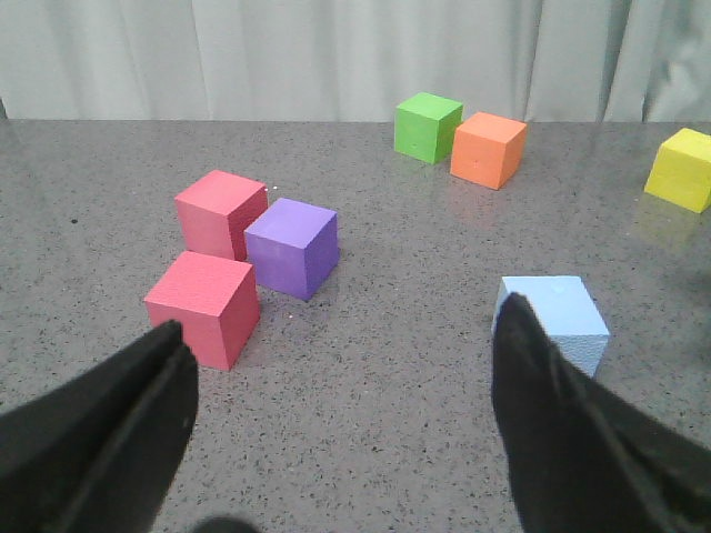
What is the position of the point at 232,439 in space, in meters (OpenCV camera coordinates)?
(-0.085, 0.136, 0.378)

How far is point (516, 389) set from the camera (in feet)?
0.34

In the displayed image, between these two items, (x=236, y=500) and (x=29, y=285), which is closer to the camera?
(x=236, y=500)

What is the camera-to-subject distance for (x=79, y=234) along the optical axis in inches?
22.30

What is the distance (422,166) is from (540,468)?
0.60 metres

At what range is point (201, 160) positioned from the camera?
2.264 feet

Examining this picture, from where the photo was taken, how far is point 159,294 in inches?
15.86

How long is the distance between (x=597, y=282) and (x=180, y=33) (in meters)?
0.58

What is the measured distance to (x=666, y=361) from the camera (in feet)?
1.41

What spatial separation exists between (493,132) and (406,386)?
0.33m

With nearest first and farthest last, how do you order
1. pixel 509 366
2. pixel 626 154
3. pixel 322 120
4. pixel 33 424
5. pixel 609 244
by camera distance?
pixel 33 424
pixel 509 366
pixel 609 244
pixel 626 154
pixel 322 120

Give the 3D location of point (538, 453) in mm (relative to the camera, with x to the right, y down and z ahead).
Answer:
(31, 36, 93)

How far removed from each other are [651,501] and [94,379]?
7.7cm

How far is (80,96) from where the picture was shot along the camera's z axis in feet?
2.53

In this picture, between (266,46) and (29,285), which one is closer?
(29,285)

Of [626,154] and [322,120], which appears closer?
[626,154]

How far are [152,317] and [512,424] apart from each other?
35.5 cm

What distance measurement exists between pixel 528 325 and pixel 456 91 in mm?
692

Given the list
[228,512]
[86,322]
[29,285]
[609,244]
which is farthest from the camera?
[609,244]

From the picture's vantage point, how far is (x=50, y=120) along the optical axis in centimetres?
78.3

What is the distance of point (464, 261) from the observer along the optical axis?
52.8 cm

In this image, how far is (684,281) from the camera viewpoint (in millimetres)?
502

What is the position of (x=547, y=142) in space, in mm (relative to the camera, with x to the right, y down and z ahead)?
(251, -131, 720)
